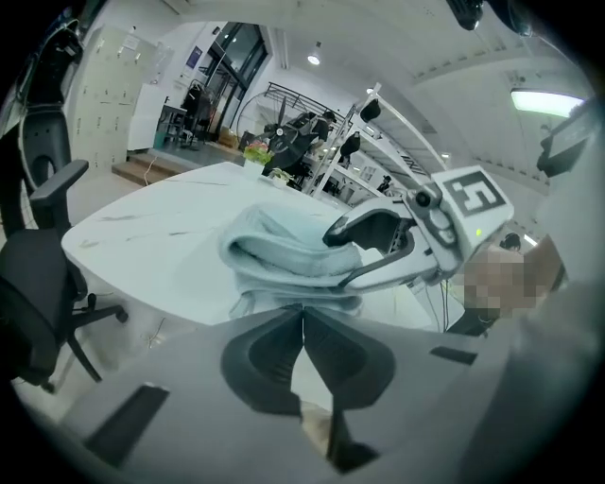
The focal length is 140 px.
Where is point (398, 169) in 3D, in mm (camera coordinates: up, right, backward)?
(881, 1224, -1499)

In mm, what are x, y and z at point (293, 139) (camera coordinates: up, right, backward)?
(1062, -86, -1336)

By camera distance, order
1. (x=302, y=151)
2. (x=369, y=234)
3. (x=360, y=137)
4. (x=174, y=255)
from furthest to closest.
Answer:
(x=302, y=151)
(x=360, y=137)
(x=369, y=234)
(x=174, y=255)

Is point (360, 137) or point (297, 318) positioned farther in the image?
point (360, 137)

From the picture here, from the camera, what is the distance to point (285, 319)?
0.278 ft

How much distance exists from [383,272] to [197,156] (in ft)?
10.369

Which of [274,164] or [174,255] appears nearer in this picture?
[174,255]

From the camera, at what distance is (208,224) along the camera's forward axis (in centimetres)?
20.1

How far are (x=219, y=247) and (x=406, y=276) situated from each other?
21.7cm

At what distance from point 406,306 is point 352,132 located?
1.480 m

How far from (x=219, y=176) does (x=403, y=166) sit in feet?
5.913

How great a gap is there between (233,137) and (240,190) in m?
5.645

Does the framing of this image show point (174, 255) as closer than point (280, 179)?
Yes

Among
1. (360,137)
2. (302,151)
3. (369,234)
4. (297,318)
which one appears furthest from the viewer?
(302,151)

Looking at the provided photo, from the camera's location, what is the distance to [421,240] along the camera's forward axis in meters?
0.121

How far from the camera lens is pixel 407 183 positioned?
1.738 m

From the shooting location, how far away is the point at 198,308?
0.105 meters

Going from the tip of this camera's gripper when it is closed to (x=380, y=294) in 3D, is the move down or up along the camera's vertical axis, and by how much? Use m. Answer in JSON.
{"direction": "down", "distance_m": 0.064}

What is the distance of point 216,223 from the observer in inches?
8.46

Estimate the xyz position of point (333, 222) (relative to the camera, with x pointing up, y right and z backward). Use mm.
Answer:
(64, 122, -543)

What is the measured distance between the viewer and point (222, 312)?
11.6 centimetres

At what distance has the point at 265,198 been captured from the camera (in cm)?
41.7

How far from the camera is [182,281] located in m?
0.116

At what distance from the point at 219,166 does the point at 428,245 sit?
0.645m

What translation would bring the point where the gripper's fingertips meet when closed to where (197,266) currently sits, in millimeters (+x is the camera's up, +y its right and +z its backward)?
(23, -126, -28)

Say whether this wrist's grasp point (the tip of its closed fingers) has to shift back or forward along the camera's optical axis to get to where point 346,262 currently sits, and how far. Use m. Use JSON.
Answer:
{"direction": "forward", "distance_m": 0.027}

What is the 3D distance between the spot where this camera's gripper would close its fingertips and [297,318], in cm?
1.9
